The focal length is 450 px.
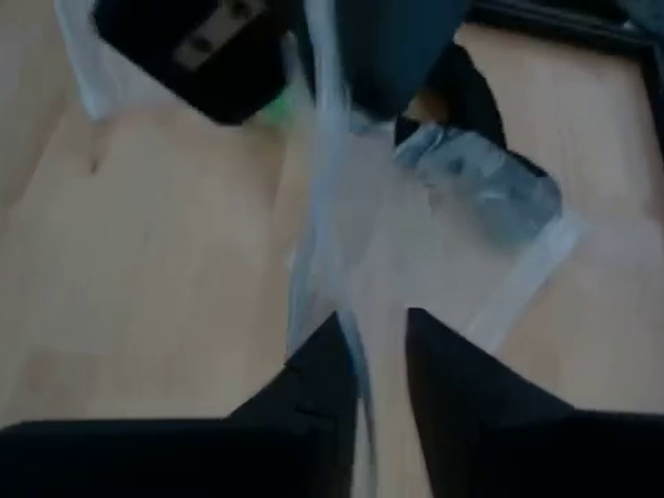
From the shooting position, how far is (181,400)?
0.272 m

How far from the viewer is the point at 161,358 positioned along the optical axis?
0.917 ft

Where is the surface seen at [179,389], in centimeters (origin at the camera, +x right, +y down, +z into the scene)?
(-9.3, 8.6, 27.4)

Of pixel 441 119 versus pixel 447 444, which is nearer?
pixel 447 444

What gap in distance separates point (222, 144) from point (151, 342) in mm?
157

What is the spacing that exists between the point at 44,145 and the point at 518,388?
0.364m

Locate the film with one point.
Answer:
(334, 263)

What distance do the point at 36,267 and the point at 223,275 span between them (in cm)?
11.9

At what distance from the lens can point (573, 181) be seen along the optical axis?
1.269 feet

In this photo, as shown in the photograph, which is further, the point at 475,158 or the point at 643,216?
the point at 643,216

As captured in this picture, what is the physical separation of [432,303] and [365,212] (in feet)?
0.276

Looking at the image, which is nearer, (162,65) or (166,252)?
(162,65)

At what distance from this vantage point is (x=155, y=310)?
0.953ft

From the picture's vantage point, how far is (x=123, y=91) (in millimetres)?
352

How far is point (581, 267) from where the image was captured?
0.353m

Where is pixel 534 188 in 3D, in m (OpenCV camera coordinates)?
(0.143, -0.042, 0.316)

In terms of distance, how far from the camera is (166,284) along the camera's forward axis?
0.980 feet

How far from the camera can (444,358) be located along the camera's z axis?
0.076 metres
